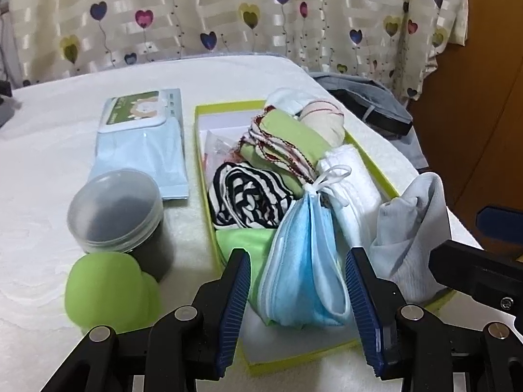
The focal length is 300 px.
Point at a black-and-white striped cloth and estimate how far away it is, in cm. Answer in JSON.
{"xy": [247, 196], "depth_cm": 21.0}
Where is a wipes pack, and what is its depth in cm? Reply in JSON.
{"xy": [140, 127], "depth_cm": 22.0}
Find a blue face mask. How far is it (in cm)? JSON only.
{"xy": [303, 290], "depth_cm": 16.4}
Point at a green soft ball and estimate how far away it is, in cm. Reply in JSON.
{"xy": [108, 290], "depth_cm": 12.3}
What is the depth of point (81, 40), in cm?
50.4
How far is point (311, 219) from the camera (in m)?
0.185
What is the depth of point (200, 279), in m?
0.199
